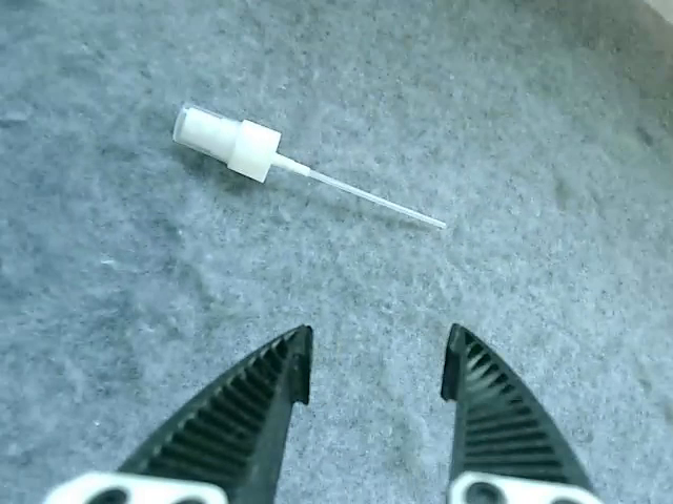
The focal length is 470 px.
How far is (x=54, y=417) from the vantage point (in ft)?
0.545

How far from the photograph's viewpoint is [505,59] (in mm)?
300

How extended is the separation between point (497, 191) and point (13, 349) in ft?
0.790

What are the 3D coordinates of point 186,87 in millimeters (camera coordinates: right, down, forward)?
(-72, -73, 211)

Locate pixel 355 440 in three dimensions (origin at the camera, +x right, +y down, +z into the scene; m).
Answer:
(0.003, 0.083, 0.209)

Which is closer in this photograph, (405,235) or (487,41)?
(405,235)

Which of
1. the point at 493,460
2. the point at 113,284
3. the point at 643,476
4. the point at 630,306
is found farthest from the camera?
the point at 630,306

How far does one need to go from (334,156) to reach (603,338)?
193mm

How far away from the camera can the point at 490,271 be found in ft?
0.852

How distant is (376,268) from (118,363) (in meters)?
0.118

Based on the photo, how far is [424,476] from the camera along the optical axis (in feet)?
0.720

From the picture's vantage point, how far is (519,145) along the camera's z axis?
289mm

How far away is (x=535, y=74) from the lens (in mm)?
309

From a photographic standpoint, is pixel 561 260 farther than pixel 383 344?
Yes

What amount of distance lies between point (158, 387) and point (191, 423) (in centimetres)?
10.7

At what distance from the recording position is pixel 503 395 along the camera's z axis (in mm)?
103

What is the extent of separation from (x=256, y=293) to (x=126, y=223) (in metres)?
0.059

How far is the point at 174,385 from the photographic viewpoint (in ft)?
0.603

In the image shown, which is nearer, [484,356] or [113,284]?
[484,356]

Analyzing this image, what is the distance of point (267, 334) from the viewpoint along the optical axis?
0.203m

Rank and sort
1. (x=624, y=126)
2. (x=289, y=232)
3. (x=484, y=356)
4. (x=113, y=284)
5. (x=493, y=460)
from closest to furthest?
(x=493, y=460) → (x=484, y=356) → (x=113, y=284) → (x=289, y=232) → (x=624, y=126)

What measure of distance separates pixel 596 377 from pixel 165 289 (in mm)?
240

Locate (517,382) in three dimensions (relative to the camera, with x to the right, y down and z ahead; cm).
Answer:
(3.8, 2.9, 10.6)
